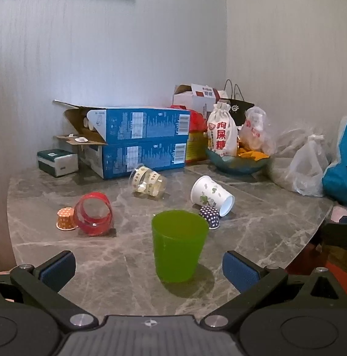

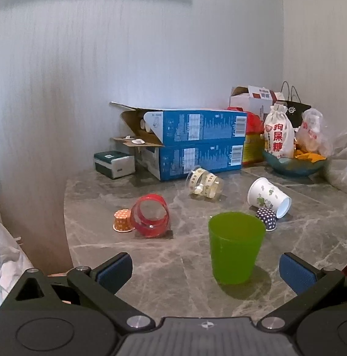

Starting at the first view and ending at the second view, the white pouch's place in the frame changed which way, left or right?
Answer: right
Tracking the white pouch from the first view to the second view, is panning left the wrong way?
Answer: yes
